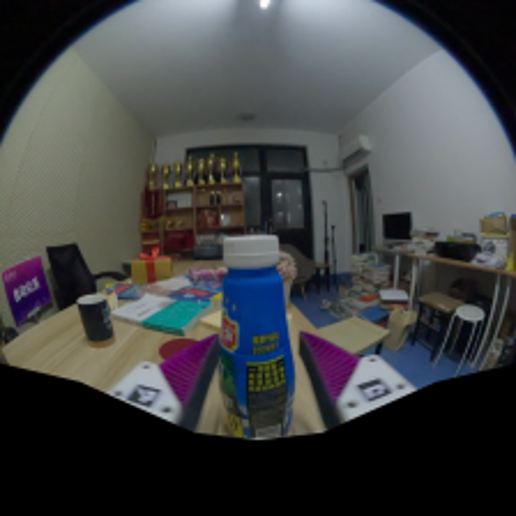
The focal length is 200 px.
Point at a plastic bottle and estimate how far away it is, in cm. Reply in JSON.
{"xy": [256, 312], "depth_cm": 12.1}
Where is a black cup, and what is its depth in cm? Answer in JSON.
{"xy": [95, 316], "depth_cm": 29.4}
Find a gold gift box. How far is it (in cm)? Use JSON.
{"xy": [153, 266], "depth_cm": 83.5}
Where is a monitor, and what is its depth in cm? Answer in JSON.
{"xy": [397, 229], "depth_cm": 216.8}
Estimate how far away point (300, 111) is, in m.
2.698
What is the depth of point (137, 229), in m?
2.872
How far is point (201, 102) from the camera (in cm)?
226.0
